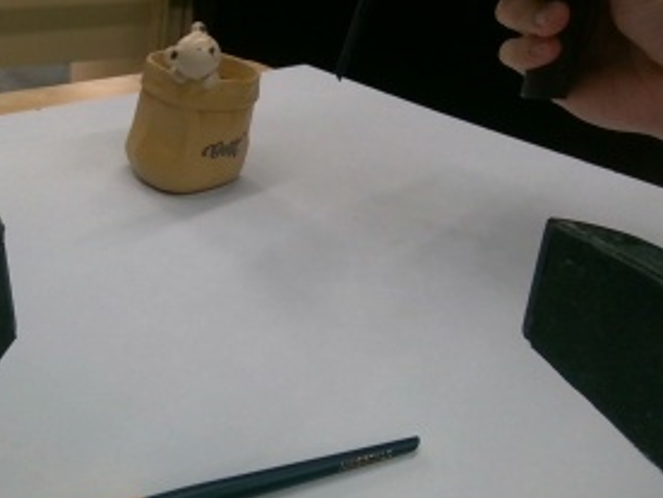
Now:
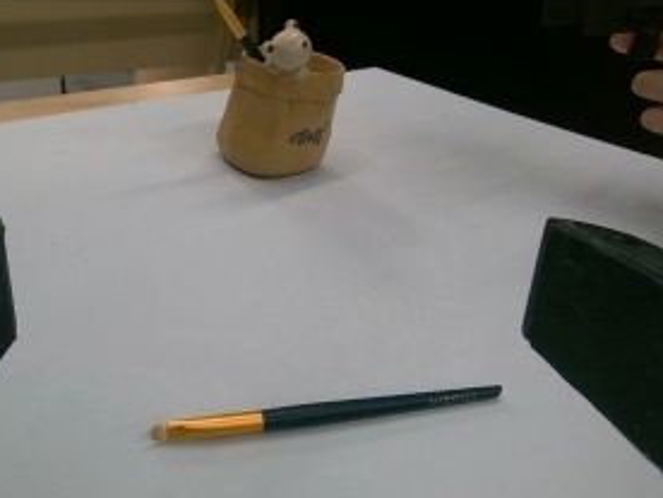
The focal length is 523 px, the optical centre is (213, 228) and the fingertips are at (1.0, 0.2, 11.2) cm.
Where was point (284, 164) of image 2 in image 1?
[197, 180]
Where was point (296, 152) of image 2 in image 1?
[210, 166]
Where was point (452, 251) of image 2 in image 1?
[375, 272]
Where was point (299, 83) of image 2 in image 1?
[208, 91]
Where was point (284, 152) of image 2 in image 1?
[196, 167]
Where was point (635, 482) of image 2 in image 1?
out of view
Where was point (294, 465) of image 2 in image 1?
out of view
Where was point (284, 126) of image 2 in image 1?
[195, 138]
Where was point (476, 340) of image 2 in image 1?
[399, 377]
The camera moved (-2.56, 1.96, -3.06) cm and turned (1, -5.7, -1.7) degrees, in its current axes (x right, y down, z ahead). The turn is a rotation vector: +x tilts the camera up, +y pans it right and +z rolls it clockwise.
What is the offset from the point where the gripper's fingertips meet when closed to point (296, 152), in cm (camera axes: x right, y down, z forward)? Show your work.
Match in image 1: (210, 166)
Lens distortion: small
Without the rotation = (210, 166) rotated by (-1, 5.7, 1.7) degrees = (264, 176)
Disparity in x = 264 - 296 = -32 px
Pixels from centre = 264 - 213 = 51 px
Depth = (focal length · move right - pixels from centre · move ahead) / disparity = (523 · (-2.56) - 51 · (-3.06)) / (-32) = (-1338.88 - (-156.06)) / (-32) = -1182.82 / (-32) = 37.0 cm
Right of the camera = (x - centre x) · depth / focal length = (296 - 213) · 37.0 / 523 = 5.9 cm
Down from the camera = (y - centre y) · depth / focal length = (152 - 228) · 37.0 / 523 = -5.4 cm
Offset = (right, down, depth) - fingertips = (5.9, -5.4, 37.0) - (1.0, 0.2, 11.2) = (4.9, -5.6, 25.8) cm
If I closed now, would that point be between the fingertips? no
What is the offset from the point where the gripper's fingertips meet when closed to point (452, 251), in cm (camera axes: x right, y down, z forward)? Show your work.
Match in image 1: (375, 272)
Lens distortion: small
Without the rotation = (375, 272) rotated by (-1, 5.7, 1.7) degrees = (433, 289)
Disparity in y = 289 - 251 = 38 px
Pixels from centre = 289 - 228 = 61 px
Depth = (focal length · move down - pixels from centre · move ahead) / disparity = (523 · 1.96 - 61 · (-3.06)) / 38 = (1025.08 - (-186.66)) / 38 = 1211.74 / 38 = 31.9 cm
Right of the camera = (x - centre x) · depth / focal length = (452 - 213) · 31.9 / 523 = 14.6 cm
Down from the camera = (y - centre y) · depth / focal length = (251 - 228) · 31.9 / 523 = 1.4 cm
Offset = (right, down, depth) - fingertips = (14.6, 1.4, 31.9) - (1.0, 0.2, 11.2) = (13.6, 1.2, 20.7) cm
If I closed now, would that point be between the fingertips? no
